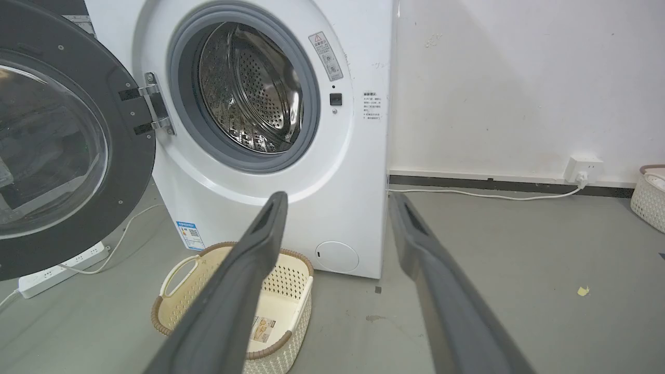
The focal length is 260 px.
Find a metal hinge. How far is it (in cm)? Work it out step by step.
Pixel: (148, 91)
Edges: (144, 75), (162, 128)
Span in pixels = √((162 - 144)² + (128 - 75)²) = 56 px
Actual span ≈ 11.6 cm
Depth = focal length × actual span / span in pixels = 260 × 11.6 / 56 = 53.9 cm
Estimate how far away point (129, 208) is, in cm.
55.4
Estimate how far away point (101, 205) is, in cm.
50.5
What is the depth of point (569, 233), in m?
0.772
